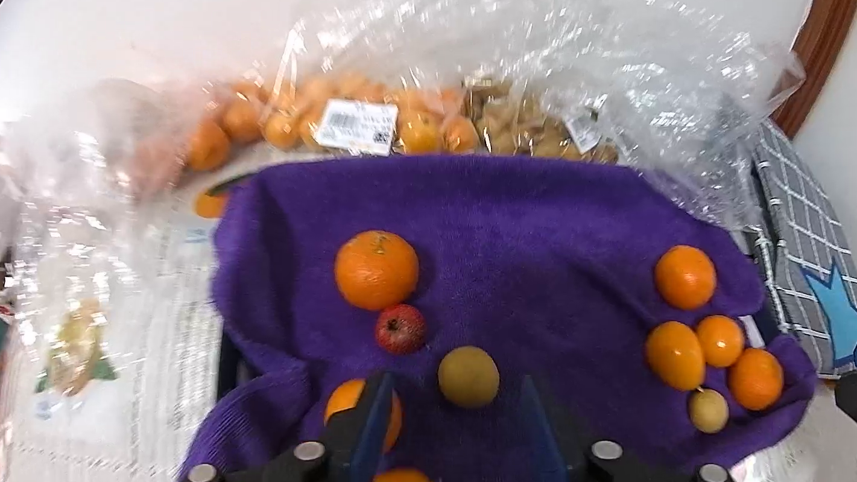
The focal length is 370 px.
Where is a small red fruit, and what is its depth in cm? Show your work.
Location: (401, 328)
Edges: (400, 304), (400, 354)
Apparent span = 354 − 304 = 50 px
Actual span ≈ 2.3 cm
Depth = focal length × actual span ÷ apparent span = 370 × 2.3 ÷ 50 = 17.0 cm
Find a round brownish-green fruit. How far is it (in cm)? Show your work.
Location: (468, 374)
Edges: (468, 345), (468, 408)
Apparent span = 408 − 345 = 63 px
Actual span ≈ 2.8 cm
Depth = focal length × actual span ÷ apparent span = 370 × 2.8 ÷ 63 = 16.4 cm
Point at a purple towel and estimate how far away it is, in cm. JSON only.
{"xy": [538, 257], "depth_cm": 22.6}
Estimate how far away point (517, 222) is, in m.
0.240
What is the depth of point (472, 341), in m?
0.188
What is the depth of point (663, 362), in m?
0.176
